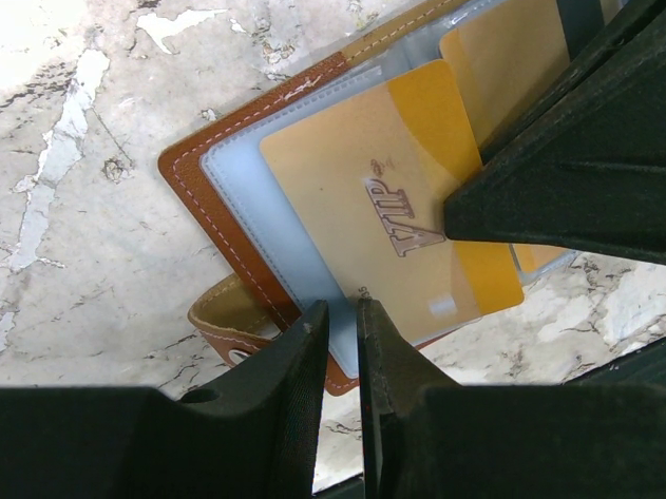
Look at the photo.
The distance between the lens and the gold-tan credit card marked VIP at pixel (358,194) is 13.3 cm.
To line the gripper up with the gold-tan credit card marked VIP at pixel (358,194), it needs to move 0.5 cm right.
